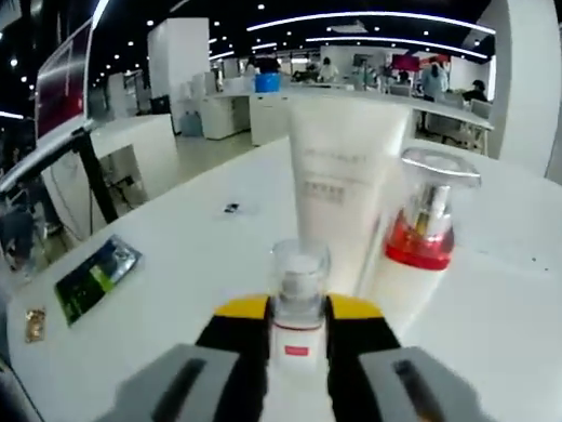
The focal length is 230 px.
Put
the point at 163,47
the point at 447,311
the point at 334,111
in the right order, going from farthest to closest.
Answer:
1. the point at 163,47
2. the point at 447,311
3. the point at 334,111

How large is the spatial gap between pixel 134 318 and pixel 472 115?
3231 mm

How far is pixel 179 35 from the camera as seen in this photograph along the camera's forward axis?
9.989ft

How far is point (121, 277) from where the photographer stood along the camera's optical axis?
9.27 inches

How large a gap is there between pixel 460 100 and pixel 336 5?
126.76 inches

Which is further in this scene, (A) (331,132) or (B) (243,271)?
(B) (243,271)

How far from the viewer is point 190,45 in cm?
331.7

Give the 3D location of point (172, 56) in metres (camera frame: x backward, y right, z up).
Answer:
(-3.163, -2.109, 2.817)

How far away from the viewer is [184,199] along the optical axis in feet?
1.327

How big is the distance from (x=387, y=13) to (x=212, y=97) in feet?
12.367

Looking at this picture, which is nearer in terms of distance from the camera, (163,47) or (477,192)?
(477,192)

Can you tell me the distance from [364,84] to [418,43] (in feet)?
6.336

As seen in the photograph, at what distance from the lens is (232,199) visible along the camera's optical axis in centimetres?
39.3

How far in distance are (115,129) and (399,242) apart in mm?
2343

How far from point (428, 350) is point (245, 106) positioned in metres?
4.088

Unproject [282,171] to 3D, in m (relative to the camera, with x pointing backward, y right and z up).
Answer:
(-0.484, 0.003, 0.085)

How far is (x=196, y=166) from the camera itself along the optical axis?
267.0cm

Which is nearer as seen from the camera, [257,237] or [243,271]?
[243,271]

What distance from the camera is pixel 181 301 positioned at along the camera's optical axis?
0.216m

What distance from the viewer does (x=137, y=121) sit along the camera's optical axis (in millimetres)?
1662

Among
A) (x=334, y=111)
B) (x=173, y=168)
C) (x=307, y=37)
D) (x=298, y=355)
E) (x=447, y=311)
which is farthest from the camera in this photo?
(x=307, y=37)

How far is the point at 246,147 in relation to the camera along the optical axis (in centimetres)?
313.4

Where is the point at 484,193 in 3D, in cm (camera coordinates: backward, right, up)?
(-35.5, 45.5, 3.1)
